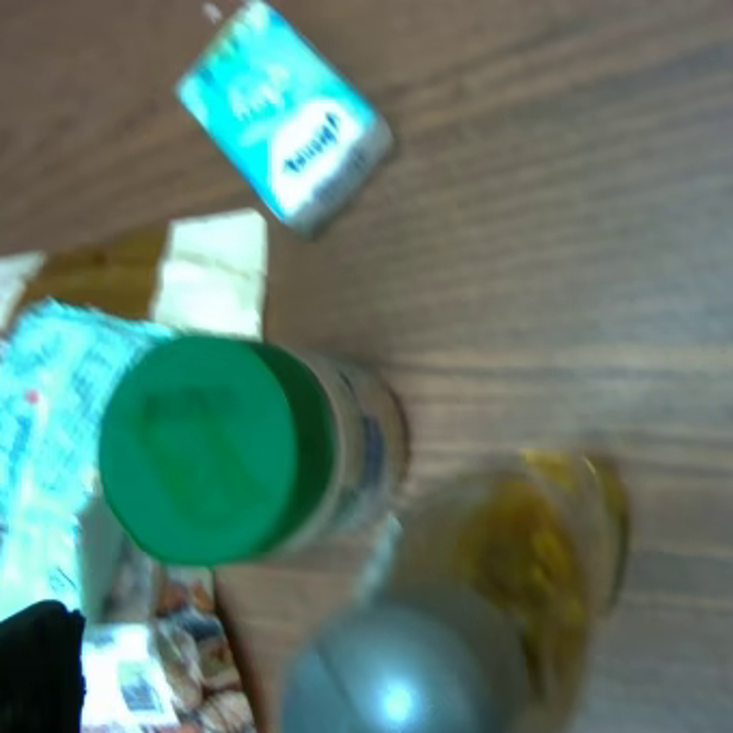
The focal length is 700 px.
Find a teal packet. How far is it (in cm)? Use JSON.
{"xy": [307, 139], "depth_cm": 25.4}
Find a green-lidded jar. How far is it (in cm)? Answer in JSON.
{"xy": [253, 430], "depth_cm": 18.7}
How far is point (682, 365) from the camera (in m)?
0.236
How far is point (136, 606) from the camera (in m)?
0.253
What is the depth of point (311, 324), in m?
0.278
